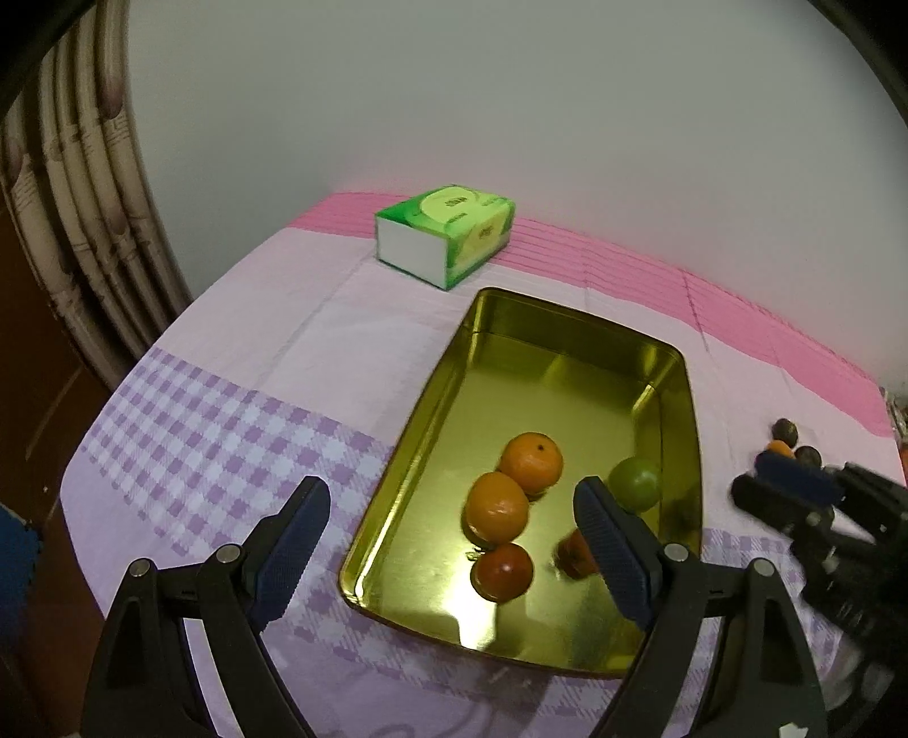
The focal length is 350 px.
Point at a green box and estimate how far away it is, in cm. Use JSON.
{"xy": [440, 234], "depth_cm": 29.7}
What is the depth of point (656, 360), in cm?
25.2
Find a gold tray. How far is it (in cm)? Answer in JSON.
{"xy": [525, 362], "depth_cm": 27.9}
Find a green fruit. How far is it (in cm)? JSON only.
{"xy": [635, 482], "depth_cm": 18.5}
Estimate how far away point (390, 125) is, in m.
0.40
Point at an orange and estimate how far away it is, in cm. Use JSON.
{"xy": [531, 460], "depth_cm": 19.4}
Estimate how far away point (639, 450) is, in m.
0.23
